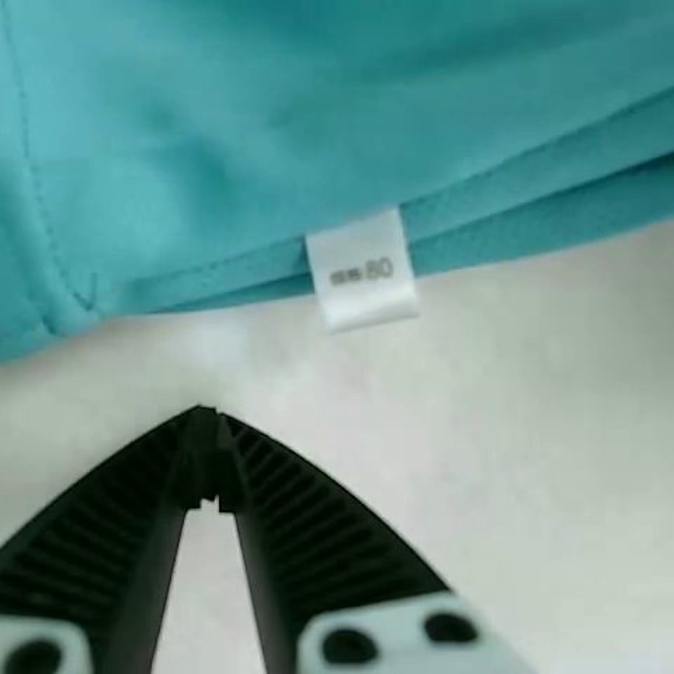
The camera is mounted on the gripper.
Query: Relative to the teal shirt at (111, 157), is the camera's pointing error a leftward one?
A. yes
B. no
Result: B
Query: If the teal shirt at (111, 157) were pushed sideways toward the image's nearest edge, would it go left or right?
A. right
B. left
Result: B
